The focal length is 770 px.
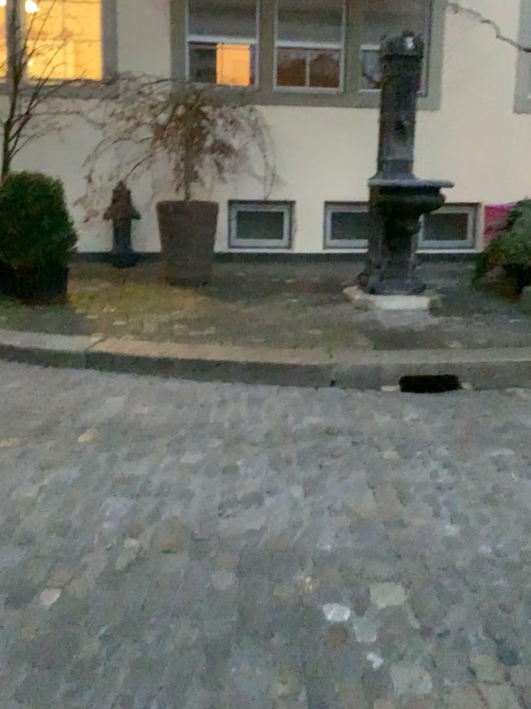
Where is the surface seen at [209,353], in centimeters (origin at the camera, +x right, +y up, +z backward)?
(-36, 0, -496)

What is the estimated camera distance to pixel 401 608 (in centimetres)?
228

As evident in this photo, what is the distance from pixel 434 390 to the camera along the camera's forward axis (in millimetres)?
4699

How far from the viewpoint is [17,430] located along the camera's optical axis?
363cm

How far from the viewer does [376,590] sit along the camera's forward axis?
2.37 meters

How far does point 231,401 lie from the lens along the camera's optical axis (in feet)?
14.0

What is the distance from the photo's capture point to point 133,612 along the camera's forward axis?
223 centimetres

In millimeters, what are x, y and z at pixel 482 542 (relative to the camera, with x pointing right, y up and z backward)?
(747, -649, -2680)

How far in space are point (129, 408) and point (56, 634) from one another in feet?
6.52

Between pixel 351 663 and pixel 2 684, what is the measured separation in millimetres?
860

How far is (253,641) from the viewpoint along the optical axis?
6.93 ft

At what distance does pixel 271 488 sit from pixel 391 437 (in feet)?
2.96

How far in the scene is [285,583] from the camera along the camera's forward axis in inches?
94.6

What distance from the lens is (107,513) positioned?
9.25 ft

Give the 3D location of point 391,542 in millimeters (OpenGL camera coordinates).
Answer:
(430, -642, -2663)
